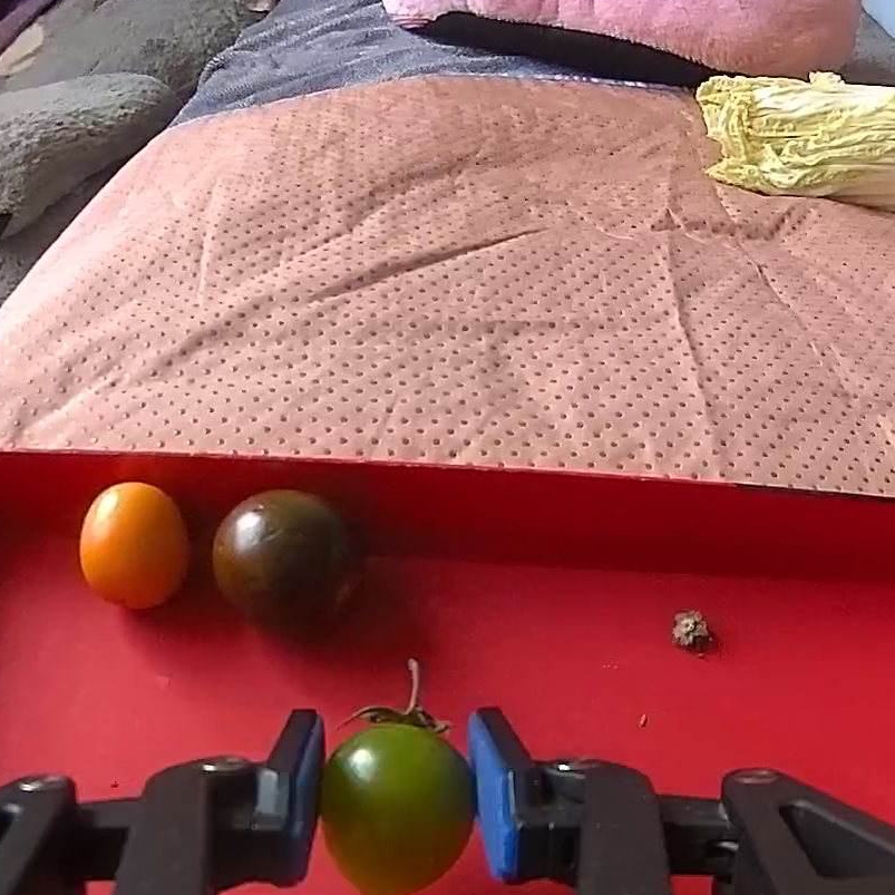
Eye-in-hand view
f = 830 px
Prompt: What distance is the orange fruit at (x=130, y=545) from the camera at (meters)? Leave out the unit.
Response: 0.205

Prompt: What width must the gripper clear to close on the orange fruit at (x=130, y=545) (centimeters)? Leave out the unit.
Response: 3.0

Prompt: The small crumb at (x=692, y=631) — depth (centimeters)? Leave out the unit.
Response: 21.4

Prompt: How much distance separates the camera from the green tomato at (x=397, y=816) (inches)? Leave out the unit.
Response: 5.3

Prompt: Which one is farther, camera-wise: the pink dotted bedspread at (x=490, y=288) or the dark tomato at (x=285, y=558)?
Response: pink dotted bedspread

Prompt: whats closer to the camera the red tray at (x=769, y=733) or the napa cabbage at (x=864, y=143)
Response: red tray

